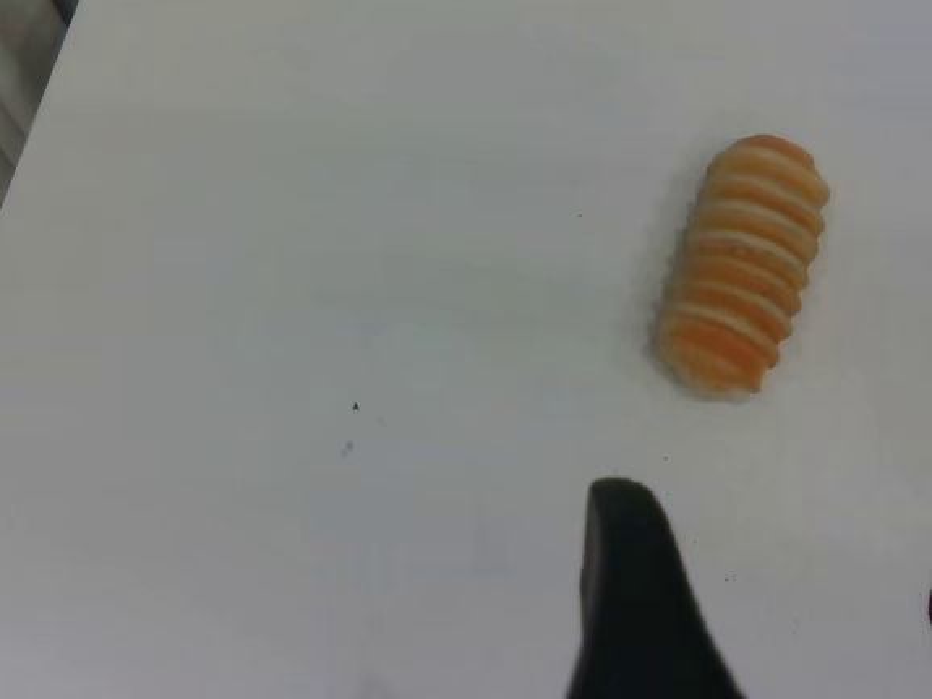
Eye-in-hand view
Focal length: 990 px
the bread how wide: 2.5 inches.
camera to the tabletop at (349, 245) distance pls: 21.2 inches.
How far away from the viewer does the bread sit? 18.8 inches.
